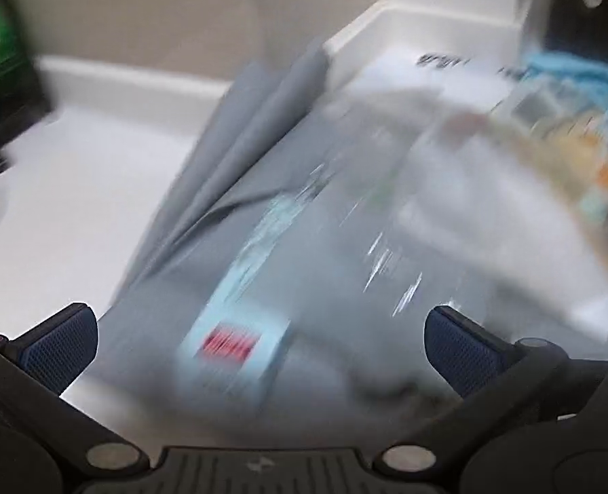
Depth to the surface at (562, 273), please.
10 inches
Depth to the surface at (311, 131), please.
15 inches
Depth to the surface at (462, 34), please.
18 inches
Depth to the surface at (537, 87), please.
14 inches
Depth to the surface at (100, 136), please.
18 inches
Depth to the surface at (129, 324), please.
10 inches
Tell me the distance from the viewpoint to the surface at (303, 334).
9 inches
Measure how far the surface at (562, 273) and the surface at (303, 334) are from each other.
6 inches
